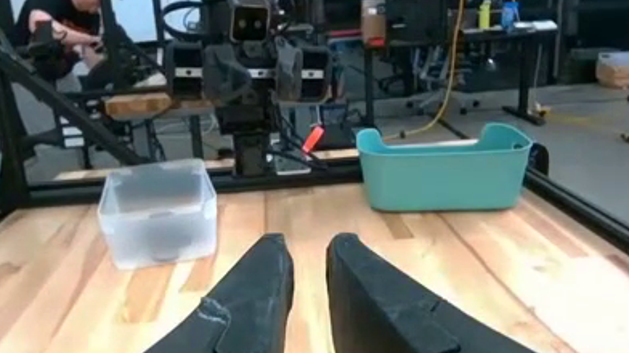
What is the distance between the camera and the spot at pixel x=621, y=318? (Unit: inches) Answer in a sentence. Looking through the camera, the spot at pixel x=621, y=318 is about 17.0 in away.
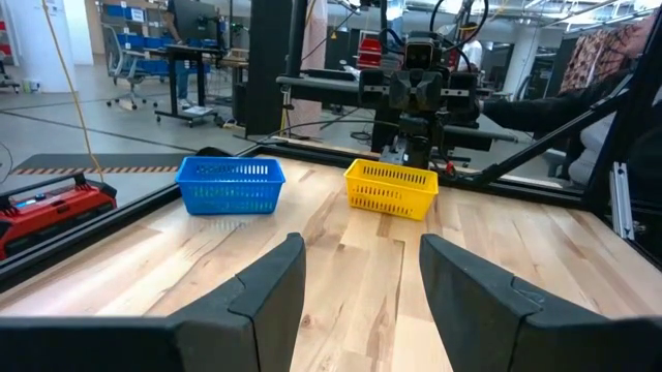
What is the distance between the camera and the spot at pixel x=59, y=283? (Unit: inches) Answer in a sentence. Looking through the camera, the spot at pixel x=59, y=283 is about 12.8 in away.
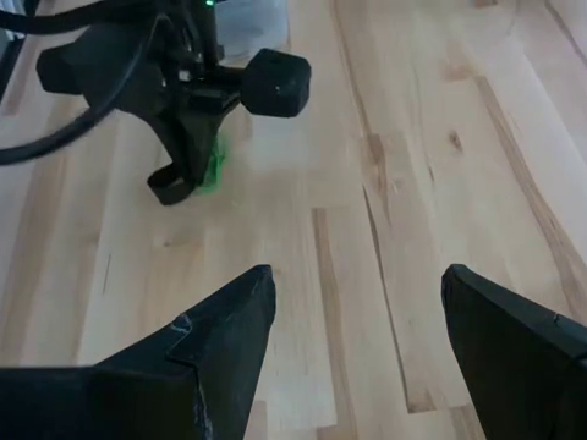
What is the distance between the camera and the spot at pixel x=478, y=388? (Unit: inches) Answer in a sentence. Looking through the camera, the spot at pixel x=478, y=388 is about 3.3 in away.
